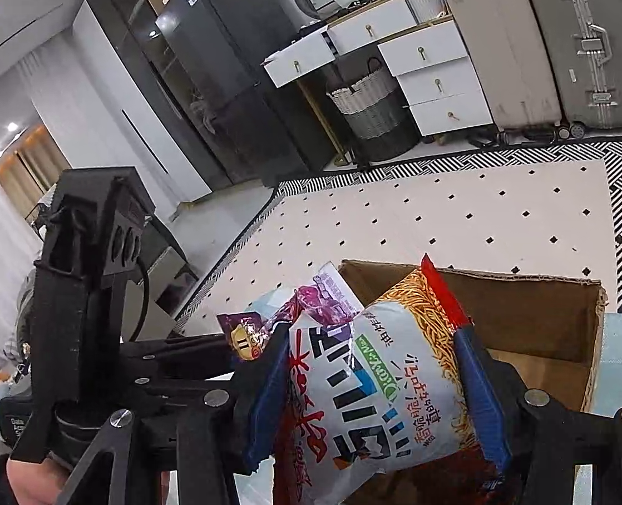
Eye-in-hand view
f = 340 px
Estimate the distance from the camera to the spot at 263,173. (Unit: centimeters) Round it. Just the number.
258
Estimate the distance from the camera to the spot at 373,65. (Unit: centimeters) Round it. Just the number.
168
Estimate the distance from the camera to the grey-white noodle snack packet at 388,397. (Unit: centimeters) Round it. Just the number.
9
